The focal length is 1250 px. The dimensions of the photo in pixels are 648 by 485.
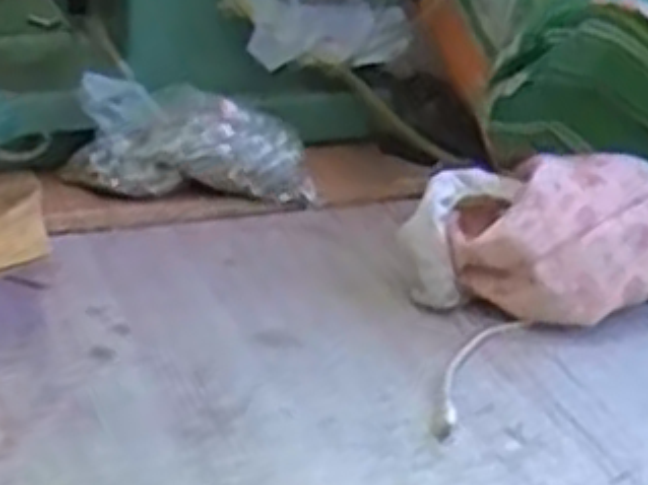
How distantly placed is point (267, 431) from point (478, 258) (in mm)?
180

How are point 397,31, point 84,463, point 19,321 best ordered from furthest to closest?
point 397,31, point 19,321, point 84,463

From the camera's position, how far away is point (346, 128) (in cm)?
99.4

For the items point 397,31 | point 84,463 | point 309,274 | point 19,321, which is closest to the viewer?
point 84,463

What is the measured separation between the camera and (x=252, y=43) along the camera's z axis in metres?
0.92

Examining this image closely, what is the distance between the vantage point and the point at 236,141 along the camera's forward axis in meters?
0.90

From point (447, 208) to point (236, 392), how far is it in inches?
7.29

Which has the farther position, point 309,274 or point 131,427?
point 309,274

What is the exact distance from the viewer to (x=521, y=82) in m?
0.82

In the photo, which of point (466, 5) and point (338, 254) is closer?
point (338, 254)

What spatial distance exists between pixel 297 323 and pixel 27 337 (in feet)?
0.54

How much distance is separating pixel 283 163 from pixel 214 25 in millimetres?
135

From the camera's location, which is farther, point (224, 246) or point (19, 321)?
point (224, 246)

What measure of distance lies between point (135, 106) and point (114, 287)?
166 millimetres

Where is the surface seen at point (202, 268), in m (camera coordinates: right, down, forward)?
(-0.079, 0.017, 0.813)

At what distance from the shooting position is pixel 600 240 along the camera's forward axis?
0.77 metres

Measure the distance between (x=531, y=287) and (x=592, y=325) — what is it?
0.05m

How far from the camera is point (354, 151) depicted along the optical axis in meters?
1.00

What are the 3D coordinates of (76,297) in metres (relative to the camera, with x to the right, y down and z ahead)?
(-0.154, 0.035, 0.773)

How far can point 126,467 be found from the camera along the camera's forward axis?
628 mm

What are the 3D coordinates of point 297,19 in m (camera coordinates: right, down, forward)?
(-0.020, -0.168, 0.935)

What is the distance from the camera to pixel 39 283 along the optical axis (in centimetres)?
78.8

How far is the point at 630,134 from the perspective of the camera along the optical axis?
86.7 cm
